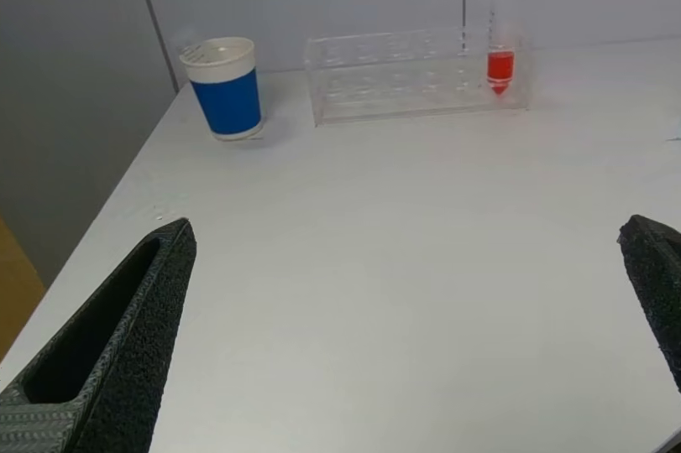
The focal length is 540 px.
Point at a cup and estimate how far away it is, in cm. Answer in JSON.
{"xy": [218, 61], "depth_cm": 55.0}
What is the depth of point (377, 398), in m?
0.330
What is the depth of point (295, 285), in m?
0.415
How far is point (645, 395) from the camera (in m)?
0.313
